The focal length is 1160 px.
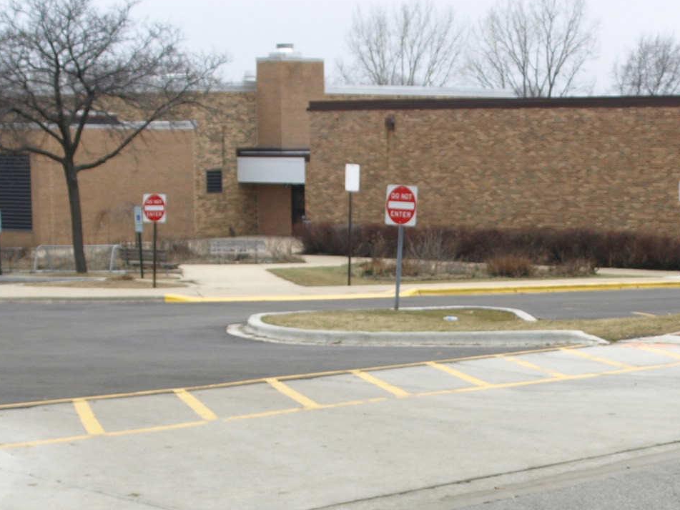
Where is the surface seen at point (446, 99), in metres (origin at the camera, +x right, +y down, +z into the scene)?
(3.83, -5.64, 41.96)

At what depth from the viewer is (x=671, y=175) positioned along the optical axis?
3470 centimetres

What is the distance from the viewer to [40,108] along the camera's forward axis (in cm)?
3566

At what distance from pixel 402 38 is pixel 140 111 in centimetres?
3683

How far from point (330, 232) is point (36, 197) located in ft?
39.5

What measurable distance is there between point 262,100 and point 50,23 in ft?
63.0

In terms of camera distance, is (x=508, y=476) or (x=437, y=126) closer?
(x=508, y=476)

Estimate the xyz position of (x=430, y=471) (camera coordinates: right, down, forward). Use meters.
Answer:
(0.64, 1.52, 8.26)

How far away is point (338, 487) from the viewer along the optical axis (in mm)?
7921

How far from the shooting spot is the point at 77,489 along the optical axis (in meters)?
8.20

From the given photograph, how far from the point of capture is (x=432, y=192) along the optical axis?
1580 inches

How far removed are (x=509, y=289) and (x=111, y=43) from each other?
47.4ft

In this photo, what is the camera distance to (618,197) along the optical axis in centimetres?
3591

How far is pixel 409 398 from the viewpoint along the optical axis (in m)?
11.3

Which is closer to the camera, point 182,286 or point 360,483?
point 360,483

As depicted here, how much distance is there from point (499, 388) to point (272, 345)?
5.75 m

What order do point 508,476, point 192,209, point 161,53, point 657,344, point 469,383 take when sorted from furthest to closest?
point 192,209 → point 161,53 → point 657,344 → point 469,383 → point 508,476

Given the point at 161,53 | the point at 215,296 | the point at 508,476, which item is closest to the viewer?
the point at 508,476

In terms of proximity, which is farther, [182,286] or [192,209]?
[192,209]

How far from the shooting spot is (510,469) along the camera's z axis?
8.19m

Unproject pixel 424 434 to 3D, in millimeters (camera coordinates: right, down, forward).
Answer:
(690, 1455, 9521)

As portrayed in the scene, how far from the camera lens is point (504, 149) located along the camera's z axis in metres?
38.2

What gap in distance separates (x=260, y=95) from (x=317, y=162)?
37.9 ft
